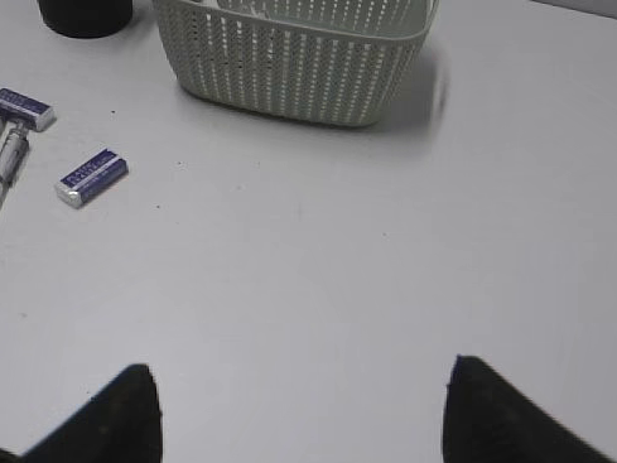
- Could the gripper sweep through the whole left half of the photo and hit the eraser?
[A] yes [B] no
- A
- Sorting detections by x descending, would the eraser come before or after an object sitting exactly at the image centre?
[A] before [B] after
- B
